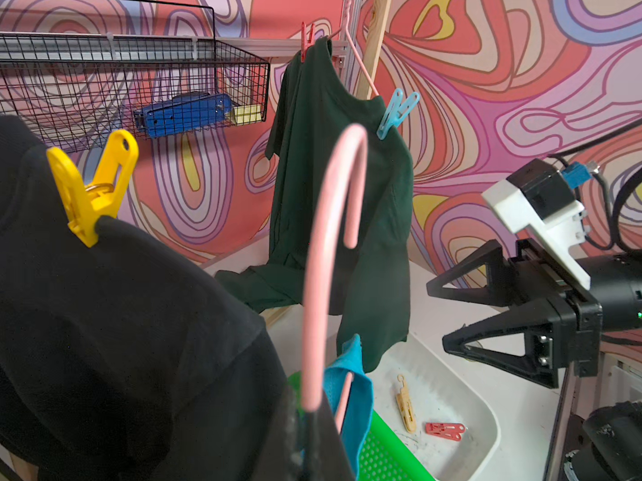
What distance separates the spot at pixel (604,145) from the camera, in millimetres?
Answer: 572 millimetres
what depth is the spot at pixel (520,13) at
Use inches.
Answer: 22.6 inches
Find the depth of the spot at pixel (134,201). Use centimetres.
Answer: 57.3 centimetres
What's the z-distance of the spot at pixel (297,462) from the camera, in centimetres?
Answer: 7.2 centimetres
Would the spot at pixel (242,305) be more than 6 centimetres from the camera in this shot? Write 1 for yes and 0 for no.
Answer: 1
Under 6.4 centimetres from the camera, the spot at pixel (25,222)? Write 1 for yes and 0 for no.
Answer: 0
